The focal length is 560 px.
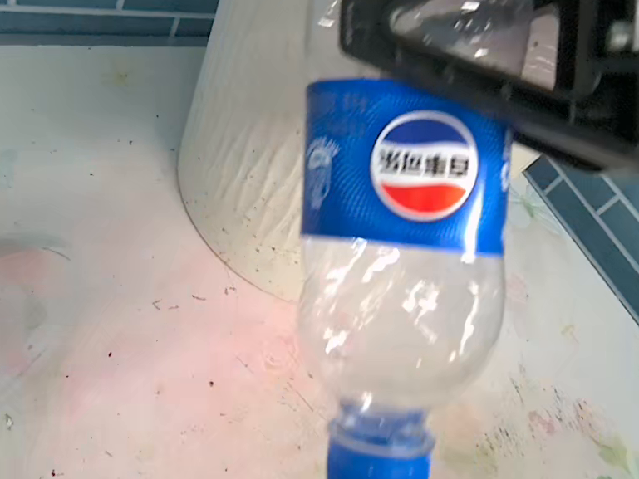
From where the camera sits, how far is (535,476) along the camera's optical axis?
0.46m

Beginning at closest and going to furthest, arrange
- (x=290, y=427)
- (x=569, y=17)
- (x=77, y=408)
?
1. (x=569, y=17)
2. (x=77, y=408)
3. (x=290, y=427)

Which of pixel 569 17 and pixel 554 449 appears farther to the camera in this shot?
pixel 554 449

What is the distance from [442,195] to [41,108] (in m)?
0.37

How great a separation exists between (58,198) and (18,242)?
0.139 ft

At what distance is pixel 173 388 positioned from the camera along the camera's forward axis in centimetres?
36.4

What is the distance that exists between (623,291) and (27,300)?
26.40 inches

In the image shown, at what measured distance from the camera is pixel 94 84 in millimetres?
461

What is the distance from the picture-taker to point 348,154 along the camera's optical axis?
0.535ft

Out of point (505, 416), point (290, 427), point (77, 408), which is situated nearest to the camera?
point (77, 408)

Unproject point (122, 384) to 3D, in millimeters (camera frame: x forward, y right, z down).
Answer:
(352, -121, 82)

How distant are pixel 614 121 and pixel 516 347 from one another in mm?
417

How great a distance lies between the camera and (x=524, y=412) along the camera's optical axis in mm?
490

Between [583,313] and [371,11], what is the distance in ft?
1.75

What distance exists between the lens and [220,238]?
1.364 ft

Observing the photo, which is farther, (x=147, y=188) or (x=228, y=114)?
(x=147, y=188)

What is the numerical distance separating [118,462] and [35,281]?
0.387 ft

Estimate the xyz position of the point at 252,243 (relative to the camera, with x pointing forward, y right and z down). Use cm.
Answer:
(39.9, -4.8, 0.2)

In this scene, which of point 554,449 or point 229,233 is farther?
point 554,449

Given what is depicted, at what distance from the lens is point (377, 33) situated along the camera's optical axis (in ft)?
0.53

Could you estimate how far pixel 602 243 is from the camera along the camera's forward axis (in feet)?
2.35

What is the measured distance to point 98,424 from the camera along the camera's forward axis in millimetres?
334

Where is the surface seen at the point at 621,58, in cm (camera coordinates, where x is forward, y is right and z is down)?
(13.4, 7.4, -4.2)
